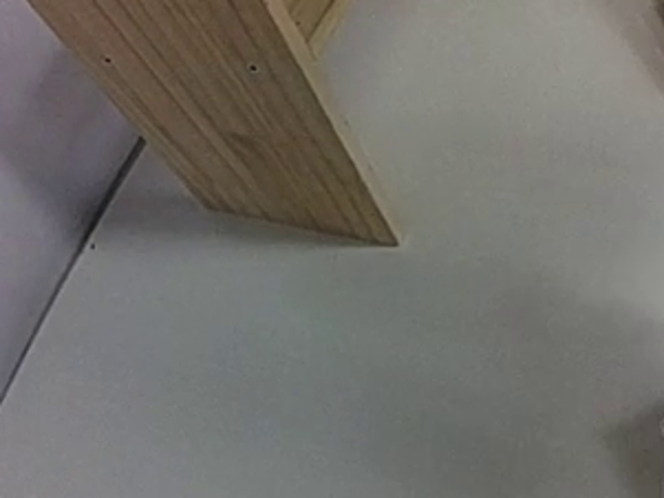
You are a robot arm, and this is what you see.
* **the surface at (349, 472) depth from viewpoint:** 0.514 meters
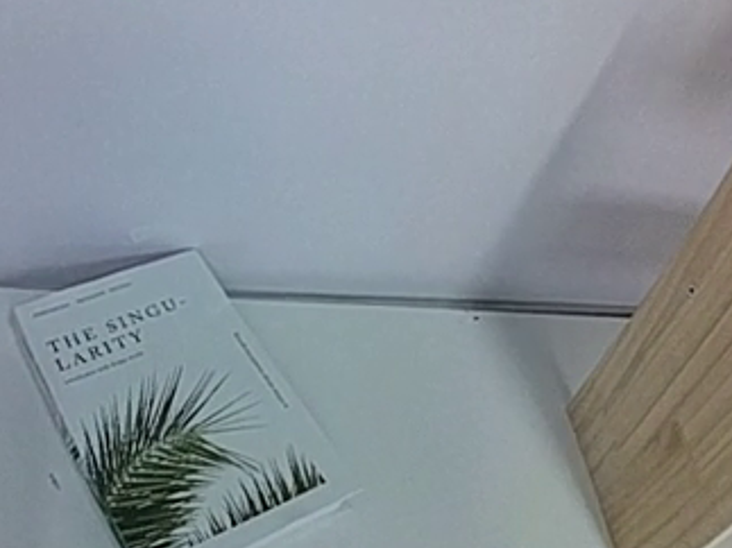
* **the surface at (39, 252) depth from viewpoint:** 0.657 meters
